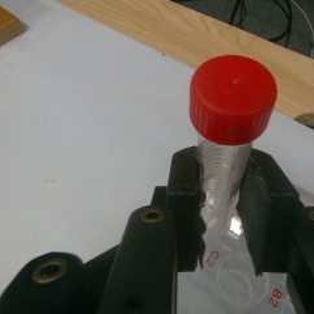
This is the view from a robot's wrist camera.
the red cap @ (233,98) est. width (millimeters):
16
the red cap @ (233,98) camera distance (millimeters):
54
